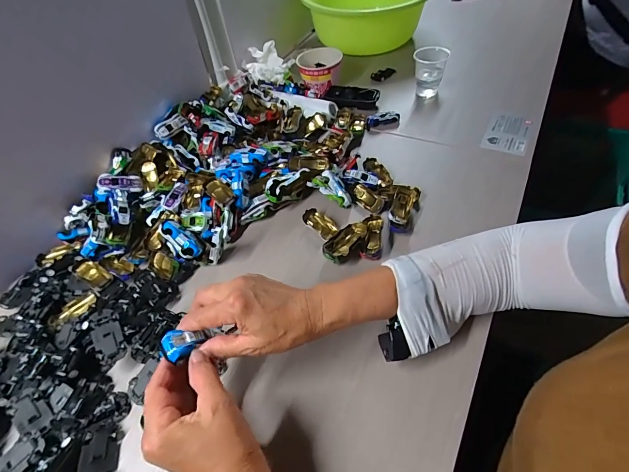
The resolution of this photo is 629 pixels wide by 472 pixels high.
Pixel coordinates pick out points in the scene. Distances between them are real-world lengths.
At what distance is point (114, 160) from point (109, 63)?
0.252 meters

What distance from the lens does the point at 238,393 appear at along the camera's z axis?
377mm

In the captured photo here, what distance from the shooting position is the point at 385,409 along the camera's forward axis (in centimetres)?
34.0

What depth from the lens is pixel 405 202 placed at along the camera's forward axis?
50.1 cm

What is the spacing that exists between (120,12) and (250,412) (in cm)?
68.7

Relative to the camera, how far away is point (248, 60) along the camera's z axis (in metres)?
0.738

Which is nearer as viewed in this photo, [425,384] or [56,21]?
[425,384]

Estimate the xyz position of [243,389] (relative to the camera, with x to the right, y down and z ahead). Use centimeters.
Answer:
(-7.9, 17.2, 38.0)

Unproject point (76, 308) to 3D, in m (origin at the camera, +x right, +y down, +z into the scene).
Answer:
(-0.322, 0.099, 0.461)

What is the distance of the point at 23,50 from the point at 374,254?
730 mm

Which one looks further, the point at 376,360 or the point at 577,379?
the point at 376,360

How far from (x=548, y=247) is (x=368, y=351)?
0.655 feet

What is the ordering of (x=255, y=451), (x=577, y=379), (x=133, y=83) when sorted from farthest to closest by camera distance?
(x=133, y=83) → (x=255, y=451) → (x=577, y=379)

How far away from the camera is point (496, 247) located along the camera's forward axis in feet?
1.140

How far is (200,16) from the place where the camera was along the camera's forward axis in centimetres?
60.9

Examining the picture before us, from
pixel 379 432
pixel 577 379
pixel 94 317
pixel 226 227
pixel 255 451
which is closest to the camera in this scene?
pixel 577 379

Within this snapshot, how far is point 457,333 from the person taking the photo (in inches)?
14.57

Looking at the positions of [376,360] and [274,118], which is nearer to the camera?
[376,360]

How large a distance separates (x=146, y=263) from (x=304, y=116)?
0.382 m

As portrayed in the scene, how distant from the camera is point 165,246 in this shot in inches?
19.58

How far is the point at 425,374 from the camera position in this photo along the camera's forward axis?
0.355m

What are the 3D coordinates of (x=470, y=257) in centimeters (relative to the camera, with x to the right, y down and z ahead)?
(15.9, 2.1, 34.8)

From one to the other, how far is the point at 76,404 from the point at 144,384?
0.066m
